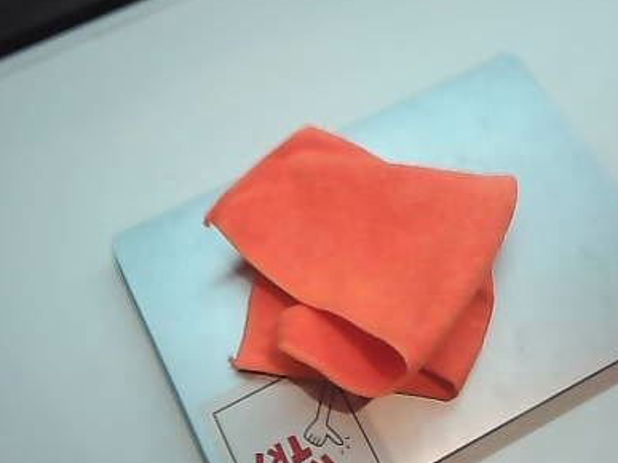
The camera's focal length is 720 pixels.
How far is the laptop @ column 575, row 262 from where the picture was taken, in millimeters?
477
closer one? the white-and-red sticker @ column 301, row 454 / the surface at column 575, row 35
white-and-red sticker @ column 301, row 454
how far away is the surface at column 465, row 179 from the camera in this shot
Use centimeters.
45.5
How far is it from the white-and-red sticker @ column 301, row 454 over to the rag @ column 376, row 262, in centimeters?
12.4
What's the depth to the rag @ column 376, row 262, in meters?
0.437
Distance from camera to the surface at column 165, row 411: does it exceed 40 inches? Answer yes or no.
no
